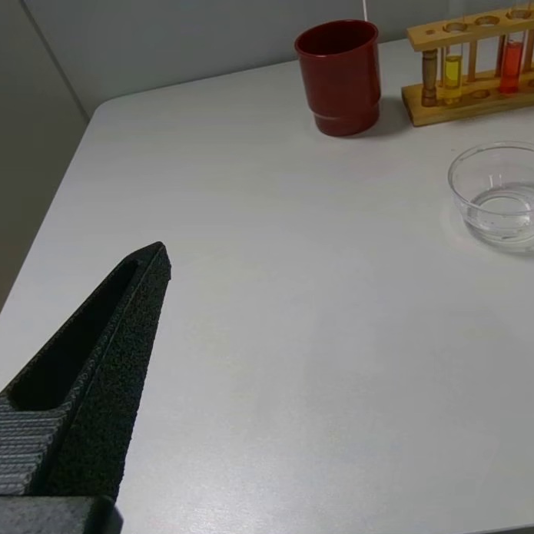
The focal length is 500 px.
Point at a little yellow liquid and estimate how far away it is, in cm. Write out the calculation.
Position in the image: (452, 60)
Edges: (451, 103), (453, 55)
Apparent span = √((453 - 451)² + (103 - 55)²) = 48 px
Actual span ≈ 4.4 cm
Distance = focal length · actual span / apparent span = 500 · 4.4 / 48 = 45.8 cm
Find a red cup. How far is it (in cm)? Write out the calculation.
Position in the image: (333, 70)
Edges: (302, 79), (378, 76)
Apparent span = √((378 - 302)² + (79 - 76)²) = 76 px
Actual span ≈ 7.2 cm
Distance = focal length · actual span / apparent span = 500 · 7.2 / 76 = 47.4 cm
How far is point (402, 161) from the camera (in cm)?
45.8
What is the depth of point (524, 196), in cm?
39.4
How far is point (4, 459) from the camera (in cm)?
6.8
